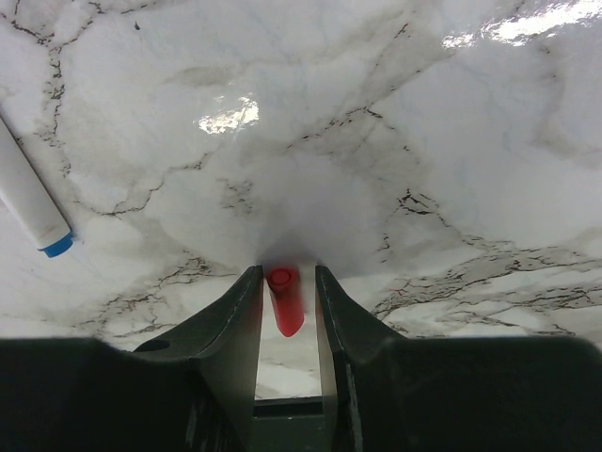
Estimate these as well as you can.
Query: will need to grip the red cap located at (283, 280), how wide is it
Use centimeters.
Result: 1.2cm
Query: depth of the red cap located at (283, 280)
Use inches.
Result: 5.8in
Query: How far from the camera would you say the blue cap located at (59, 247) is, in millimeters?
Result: 143mm
